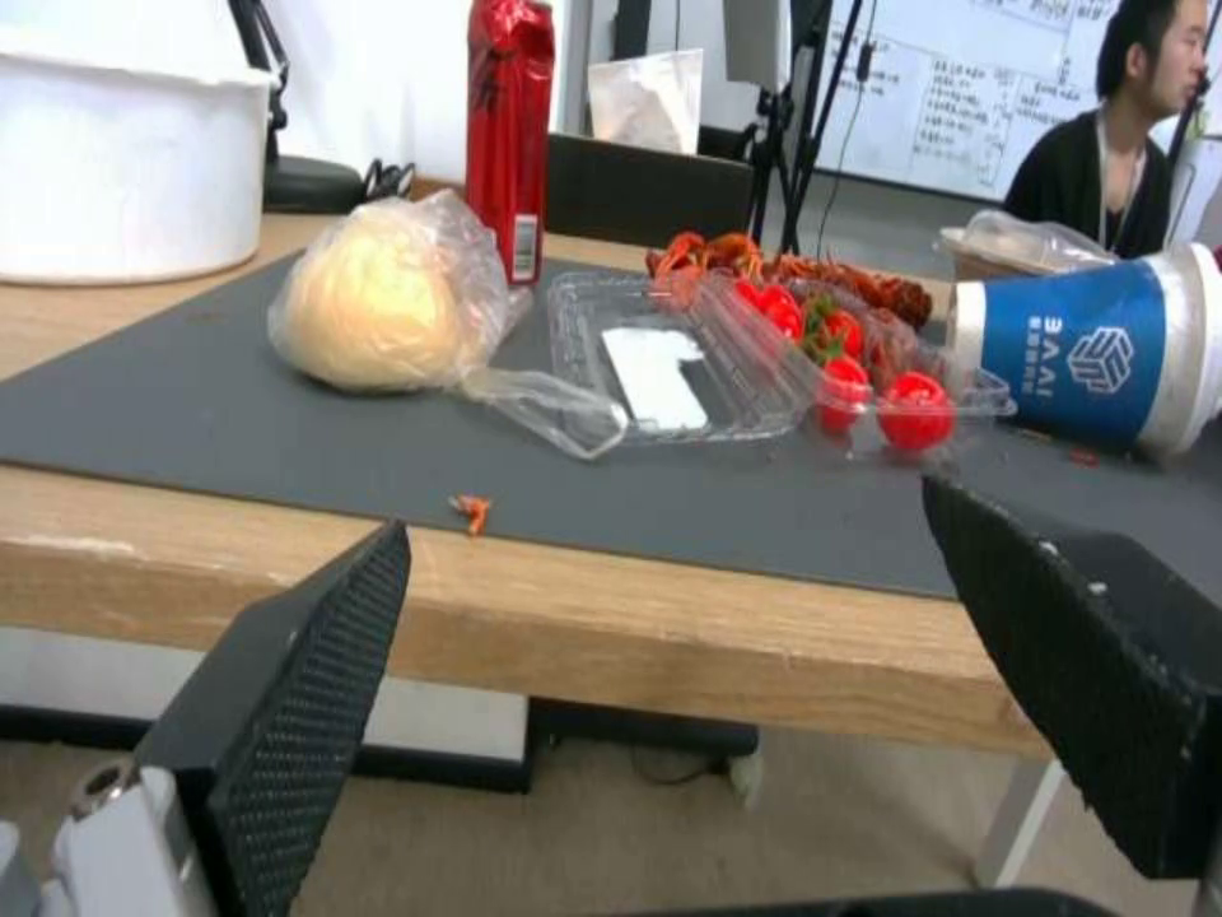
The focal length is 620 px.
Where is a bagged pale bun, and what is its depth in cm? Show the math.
Location: (367, 320)
Endpoints: (294, 271), (463, 348)
Size in pixels = √((463 - 294)² + (348 - 271)²) = 186 px
True size ≈ 7.7 cm
Depth = focal length × true size / size in pixels = 620 × 7.7 / 186 = 25.7 cm
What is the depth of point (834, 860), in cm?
110.5
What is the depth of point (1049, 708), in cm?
8.5
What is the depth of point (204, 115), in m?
0.349
